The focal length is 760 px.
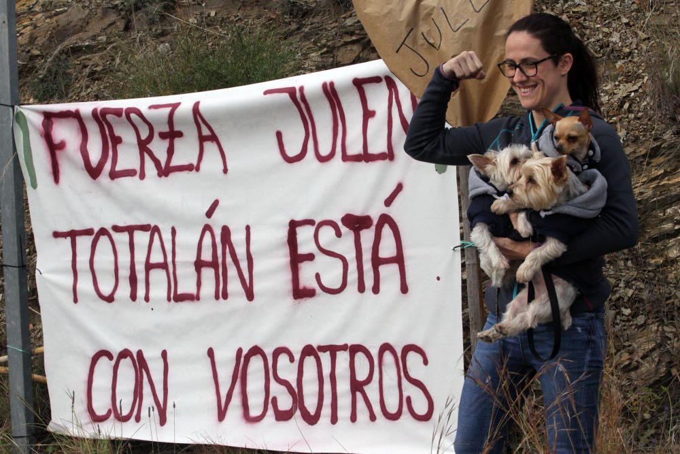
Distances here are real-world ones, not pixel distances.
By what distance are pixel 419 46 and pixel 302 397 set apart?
1.77m

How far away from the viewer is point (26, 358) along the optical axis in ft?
13.9

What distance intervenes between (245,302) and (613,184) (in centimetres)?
218

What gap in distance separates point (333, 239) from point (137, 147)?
1.27 m

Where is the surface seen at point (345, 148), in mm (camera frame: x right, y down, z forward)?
(28, -380, 3707)

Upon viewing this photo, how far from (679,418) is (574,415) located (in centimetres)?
155

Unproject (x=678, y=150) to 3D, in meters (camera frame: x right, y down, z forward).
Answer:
(1.89, -0.43, 4.26)

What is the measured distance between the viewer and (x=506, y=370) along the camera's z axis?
2340 millimetres

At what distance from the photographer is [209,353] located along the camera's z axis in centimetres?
395

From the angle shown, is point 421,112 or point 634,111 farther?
point 634,111

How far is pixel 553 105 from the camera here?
236cm

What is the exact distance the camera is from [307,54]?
19.0 ft

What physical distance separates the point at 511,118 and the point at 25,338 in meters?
3.05

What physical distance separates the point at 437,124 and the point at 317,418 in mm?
1740

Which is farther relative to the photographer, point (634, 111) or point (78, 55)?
point (78, 55)

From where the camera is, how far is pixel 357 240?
366cm

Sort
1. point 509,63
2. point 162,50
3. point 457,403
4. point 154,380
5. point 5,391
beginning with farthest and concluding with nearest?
1. point 162,50
2. point 5,391
3. point 154,380
4. point 457,403
5. point 509,63

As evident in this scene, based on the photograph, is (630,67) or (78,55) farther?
(78,55)

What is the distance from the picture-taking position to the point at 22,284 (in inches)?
168

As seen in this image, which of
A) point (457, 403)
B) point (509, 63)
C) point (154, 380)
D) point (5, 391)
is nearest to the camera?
point (509, 63)

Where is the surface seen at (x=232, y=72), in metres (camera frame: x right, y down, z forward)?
(-0.71, -1.02, 5.05)

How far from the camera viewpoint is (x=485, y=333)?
2.29 meters

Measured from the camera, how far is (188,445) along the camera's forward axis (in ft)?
13.5
